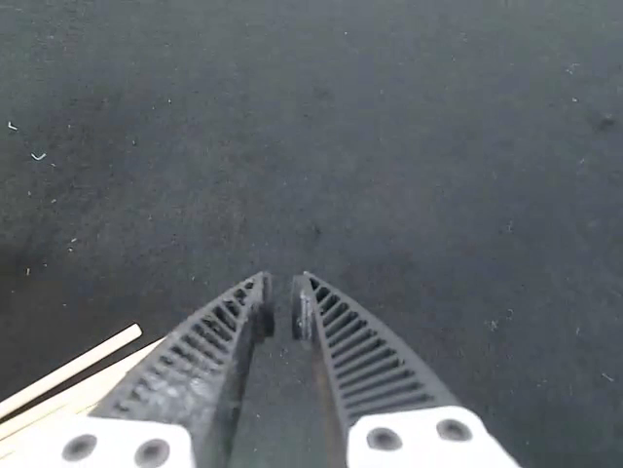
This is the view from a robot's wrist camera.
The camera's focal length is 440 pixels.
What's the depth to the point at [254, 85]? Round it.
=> The camera is 27 centimeters from the point at [254, 85].
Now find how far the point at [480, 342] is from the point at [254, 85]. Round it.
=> Just about 19 centimeters.
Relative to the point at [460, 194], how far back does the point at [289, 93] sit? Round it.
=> It's 4 centimeters farther away.
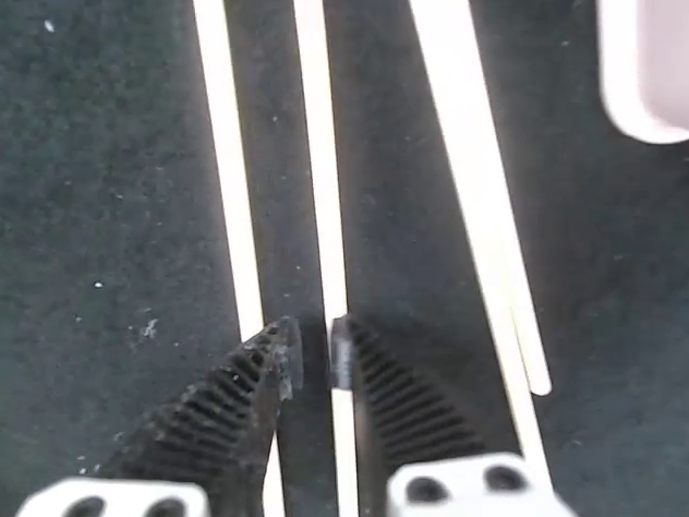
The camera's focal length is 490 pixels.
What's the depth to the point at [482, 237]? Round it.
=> The camera is 13 centimeters from the point at [482, 237].
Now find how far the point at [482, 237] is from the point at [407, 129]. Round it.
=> Just about 4 centimeters.
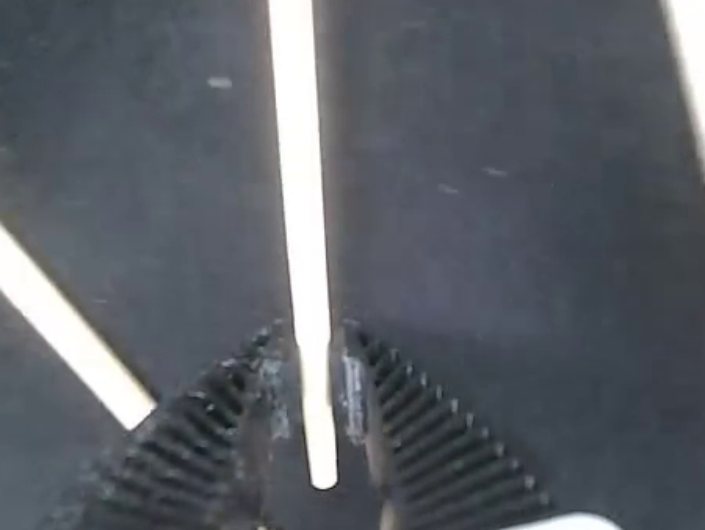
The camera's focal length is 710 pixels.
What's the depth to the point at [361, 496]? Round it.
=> The camera is 15 centimeters from the point at [361, 496].
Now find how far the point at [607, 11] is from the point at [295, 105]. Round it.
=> Just about 5 centimeters.
